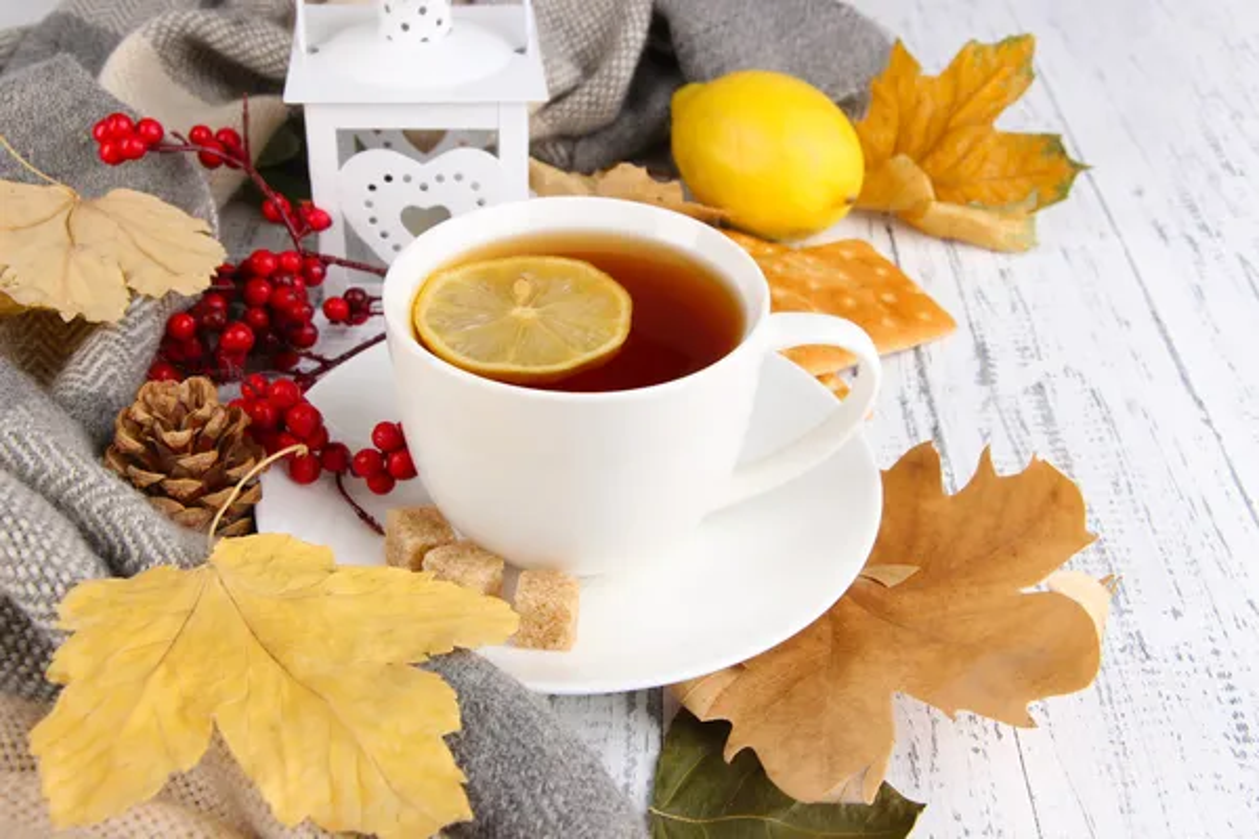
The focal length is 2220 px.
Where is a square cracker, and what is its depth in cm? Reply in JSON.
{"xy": [846, 296], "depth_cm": 68.9}
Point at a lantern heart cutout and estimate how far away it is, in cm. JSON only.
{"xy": [412, 191], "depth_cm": 66.6}
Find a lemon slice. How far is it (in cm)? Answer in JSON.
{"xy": [523, 317], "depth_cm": 54.6}
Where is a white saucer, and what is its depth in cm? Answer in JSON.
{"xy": [659, 603], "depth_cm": 54.2}
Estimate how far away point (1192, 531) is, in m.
0.620
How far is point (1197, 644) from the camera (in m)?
0.581
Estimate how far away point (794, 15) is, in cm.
81.1
